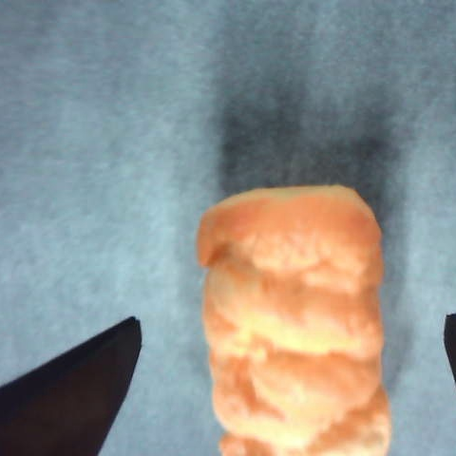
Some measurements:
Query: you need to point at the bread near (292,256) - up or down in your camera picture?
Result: up
